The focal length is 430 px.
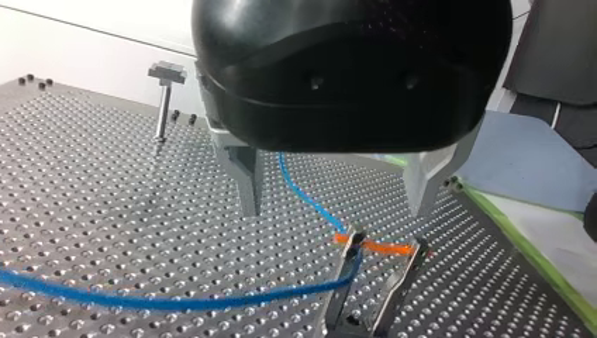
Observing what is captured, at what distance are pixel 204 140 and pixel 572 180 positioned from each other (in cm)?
87.9

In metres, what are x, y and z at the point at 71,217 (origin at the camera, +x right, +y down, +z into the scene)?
(-0.216, 0.037, 0.402)

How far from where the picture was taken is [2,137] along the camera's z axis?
50.4 centimetres

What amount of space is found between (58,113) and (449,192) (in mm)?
664

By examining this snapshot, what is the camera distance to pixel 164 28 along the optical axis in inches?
44.47

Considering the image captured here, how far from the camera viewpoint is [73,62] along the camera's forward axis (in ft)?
3.69

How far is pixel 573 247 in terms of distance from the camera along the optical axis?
0.72 m

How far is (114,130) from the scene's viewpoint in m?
0.62

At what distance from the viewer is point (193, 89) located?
3.878 ft

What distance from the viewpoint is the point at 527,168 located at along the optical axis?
1049 millimetres

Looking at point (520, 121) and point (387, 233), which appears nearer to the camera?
point (387, 233)

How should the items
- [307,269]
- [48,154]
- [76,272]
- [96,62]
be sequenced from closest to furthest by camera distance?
[76,272]
[307,269]
[48,154]
[96,62]

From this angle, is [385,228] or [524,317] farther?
[385,228]

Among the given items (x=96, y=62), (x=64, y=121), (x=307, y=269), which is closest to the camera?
(x=307, y=269)

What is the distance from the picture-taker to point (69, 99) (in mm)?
678

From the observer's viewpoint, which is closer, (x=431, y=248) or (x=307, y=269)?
(x=307, y=269)

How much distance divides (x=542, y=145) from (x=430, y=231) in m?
0.77

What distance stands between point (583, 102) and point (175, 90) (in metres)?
1.24

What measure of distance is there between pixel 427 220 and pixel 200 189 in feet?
1.10

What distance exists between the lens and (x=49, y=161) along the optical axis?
19.01 inches

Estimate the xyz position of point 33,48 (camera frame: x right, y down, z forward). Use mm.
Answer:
(-690, -333, 1100)

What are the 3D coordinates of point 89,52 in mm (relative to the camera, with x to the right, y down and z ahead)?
(-554, -327, 1120)

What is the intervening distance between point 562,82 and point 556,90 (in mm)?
29
